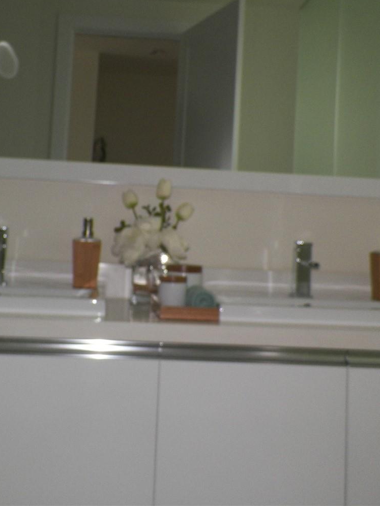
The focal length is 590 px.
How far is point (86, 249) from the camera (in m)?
1.59
